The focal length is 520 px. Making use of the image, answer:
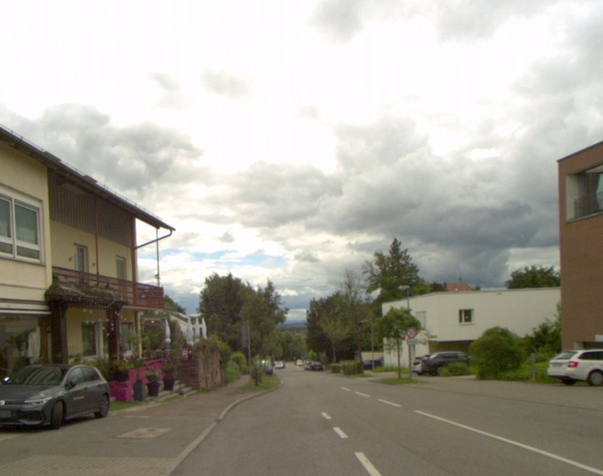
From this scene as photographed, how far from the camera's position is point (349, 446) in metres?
8.69

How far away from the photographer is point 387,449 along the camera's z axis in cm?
830

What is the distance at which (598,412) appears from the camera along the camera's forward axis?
13671 millimetres

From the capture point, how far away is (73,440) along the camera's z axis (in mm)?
9483

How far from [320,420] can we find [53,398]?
625cm

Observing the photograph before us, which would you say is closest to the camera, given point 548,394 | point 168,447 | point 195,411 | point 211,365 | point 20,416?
point 168,447

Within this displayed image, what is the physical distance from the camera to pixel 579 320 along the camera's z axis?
28017 mm

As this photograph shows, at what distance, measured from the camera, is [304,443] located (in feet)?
30.4

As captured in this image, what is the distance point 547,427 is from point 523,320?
43.7 metres

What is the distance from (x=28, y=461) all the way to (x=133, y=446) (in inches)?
80.5

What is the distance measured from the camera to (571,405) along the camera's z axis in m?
15.5

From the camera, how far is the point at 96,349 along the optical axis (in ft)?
67.1

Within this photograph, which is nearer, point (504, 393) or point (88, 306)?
point (88, 306)

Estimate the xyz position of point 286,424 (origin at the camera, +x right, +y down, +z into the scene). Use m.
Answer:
(-0.39, 4.47, 11.88)

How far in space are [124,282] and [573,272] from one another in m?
22.6

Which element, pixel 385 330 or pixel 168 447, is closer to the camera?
pixel 168 447

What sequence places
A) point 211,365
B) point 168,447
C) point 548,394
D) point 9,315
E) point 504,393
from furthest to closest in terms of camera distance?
point 211,365
point 504,393
point 548,394
point 9,315
point 168,447

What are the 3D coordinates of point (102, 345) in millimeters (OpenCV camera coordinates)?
(-8455, 4460, 20613)

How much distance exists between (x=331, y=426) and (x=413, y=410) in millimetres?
4058

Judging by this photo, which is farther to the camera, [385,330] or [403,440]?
[385,330]

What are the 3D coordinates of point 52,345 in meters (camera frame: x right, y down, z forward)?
(-7.44, 3.11, 14.33)

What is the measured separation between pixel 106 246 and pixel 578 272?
23.3m

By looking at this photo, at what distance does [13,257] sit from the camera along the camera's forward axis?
13.3m
